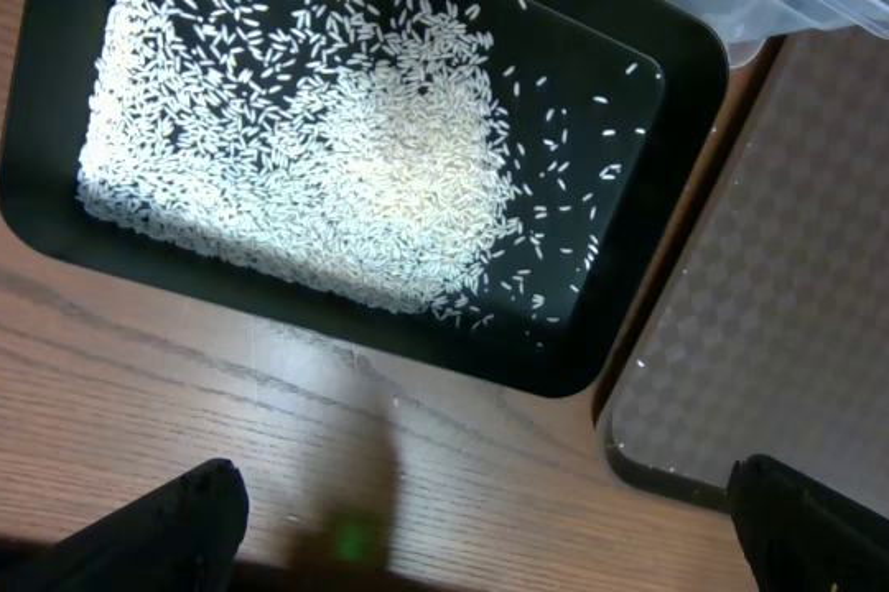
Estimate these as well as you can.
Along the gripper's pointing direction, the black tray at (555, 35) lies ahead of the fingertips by 21.7 cm.
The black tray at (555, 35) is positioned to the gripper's right.
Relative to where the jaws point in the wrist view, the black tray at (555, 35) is 7.3 cm up.
